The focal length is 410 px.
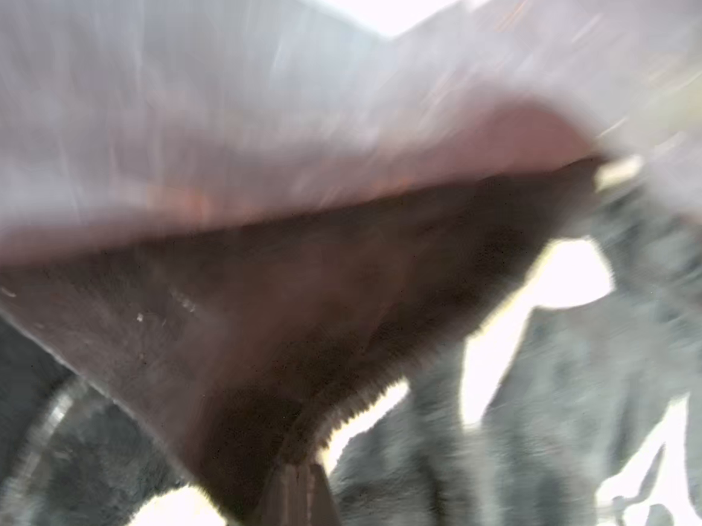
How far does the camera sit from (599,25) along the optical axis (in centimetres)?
24.5

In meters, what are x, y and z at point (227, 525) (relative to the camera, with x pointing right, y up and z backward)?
(-0.055, -0.108, -0.174)

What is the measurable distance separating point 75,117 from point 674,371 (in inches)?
14.67

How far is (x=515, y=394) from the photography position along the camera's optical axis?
0.224 meters

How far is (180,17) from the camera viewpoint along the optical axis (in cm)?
14.3

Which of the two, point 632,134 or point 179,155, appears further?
point 632,134

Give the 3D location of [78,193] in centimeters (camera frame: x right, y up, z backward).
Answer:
(-9.9, 2.3, -13.4)

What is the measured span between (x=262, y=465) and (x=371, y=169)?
12.6 cm

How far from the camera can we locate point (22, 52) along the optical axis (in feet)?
0.397

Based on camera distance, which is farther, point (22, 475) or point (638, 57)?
point (638, 57)

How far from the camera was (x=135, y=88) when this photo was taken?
0.455 feet

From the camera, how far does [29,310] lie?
0.428 feet

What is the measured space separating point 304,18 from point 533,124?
0.136 meters

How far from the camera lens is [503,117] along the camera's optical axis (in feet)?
0.726

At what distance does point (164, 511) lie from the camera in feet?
0.532

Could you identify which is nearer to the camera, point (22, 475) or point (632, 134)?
point (22, 475)

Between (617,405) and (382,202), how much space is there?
0.652 ft

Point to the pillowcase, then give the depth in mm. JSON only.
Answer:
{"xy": [600, 397], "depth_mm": 263}
